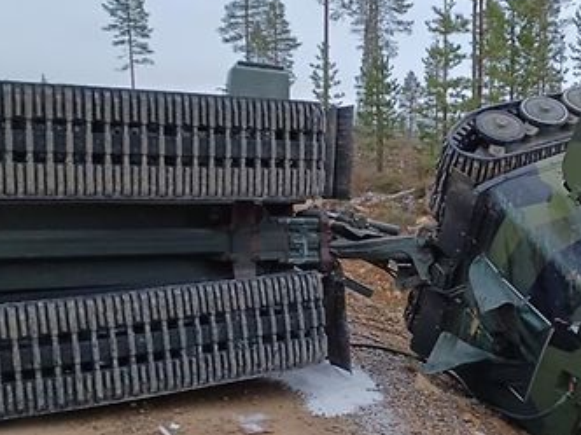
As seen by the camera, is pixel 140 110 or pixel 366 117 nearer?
pixel 140 110

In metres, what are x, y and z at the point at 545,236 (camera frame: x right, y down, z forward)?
(1.96, 0.15, 6.25)

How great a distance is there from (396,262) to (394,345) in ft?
3.67

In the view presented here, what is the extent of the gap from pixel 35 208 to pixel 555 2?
3429 cm

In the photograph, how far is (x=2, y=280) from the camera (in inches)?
216

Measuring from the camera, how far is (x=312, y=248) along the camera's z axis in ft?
20.5

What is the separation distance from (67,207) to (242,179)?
1099mm

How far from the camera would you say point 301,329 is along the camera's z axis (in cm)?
599

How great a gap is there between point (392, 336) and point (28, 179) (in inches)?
181

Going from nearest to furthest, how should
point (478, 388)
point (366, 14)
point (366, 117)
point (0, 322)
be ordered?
point (0, 322) → point (478, 388) → point (366, 117) → point (366, 14)

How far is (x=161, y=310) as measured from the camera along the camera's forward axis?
552cm

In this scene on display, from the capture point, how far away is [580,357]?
5.69m

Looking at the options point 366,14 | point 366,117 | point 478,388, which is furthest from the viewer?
point 366,14

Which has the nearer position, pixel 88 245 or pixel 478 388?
pixel 88 245

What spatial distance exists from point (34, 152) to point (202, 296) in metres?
1.36

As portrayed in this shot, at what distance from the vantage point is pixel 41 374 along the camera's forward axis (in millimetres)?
5201

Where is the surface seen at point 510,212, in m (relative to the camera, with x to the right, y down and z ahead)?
(1.77, -0.05, 6.59)

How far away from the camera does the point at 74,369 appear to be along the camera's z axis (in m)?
5.26

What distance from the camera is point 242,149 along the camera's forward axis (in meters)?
5.71

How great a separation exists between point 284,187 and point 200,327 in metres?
1.11

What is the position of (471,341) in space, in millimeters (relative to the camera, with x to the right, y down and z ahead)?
(1490, 1025, 6733)

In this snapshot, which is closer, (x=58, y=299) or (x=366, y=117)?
(x=58, y=299)

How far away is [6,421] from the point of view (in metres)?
5.26
